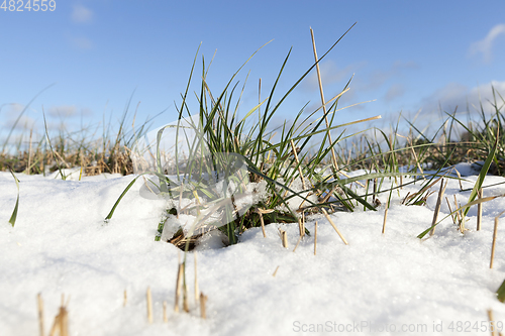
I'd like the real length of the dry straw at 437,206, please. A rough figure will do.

6 centimetres.

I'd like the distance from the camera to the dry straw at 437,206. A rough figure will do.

35 centimetres.

